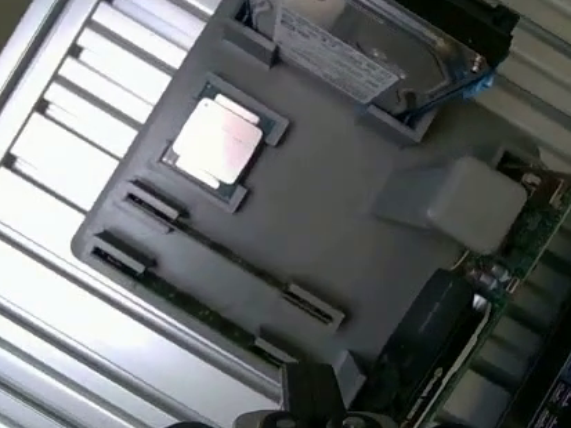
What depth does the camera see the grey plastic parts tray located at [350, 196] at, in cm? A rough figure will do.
33 centimetres
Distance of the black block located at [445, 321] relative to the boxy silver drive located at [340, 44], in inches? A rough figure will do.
6 inches
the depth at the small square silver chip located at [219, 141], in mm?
313 millimetres
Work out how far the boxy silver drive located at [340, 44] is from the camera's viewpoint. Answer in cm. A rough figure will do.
24 centimetres
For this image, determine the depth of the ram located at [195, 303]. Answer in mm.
325 millimetres
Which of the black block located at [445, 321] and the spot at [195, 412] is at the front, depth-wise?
the black block located at [445, 321]
